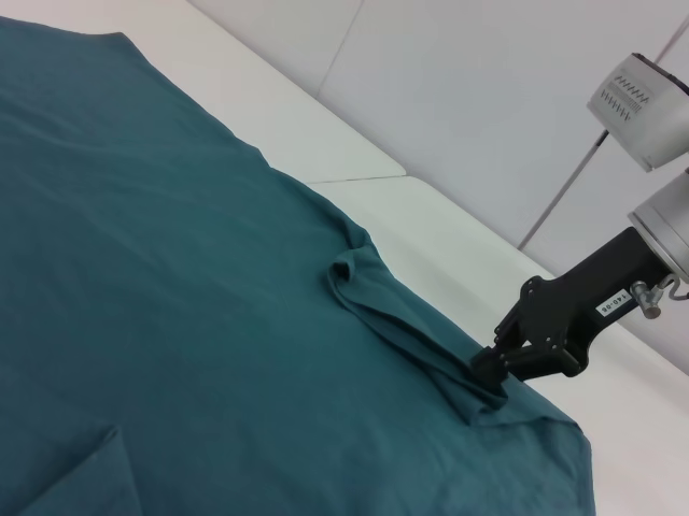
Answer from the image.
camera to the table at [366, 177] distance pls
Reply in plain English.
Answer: About 81.4 cm.
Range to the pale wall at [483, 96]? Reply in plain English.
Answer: About 86.6 cm.
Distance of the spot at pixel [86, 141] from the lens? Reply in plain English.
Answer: Roughly 53.1 cm.
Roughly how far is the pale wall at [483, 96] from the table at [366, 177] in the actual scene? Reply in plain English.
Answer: About 20.0 cm.
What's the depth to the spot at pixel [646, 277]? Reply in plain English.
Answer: 41.5 cm.
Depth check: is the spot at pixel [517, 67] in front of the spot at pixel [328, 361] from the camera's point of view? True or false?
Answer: False
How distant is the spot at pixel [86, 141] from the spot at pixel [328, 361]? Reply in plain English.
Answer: Somewhere around 27.1 cm.
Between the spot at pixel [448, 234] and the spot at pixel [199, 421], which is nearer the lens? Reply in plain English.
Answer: Pretty sure it's the spot at pixel [199, 421].
